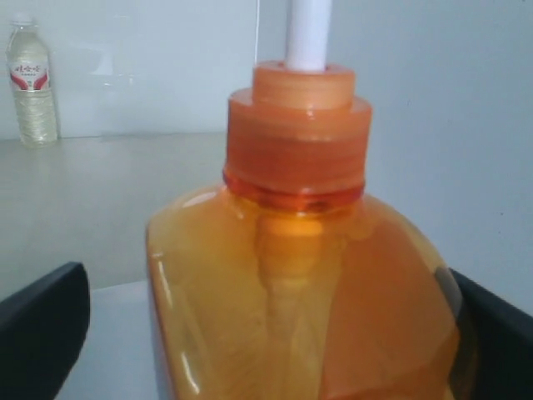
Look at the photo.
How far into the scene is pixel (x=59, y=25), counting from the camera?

about 0.743 meters

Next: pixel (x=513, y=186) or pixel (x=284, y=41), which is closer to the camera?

pixel (x=513, y=186)

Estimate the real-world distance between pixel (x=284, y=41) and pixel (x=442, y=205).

about 0.453 meters

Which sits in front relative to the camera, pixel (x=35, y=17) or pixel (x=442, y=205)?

pixel (x=442, y=205)

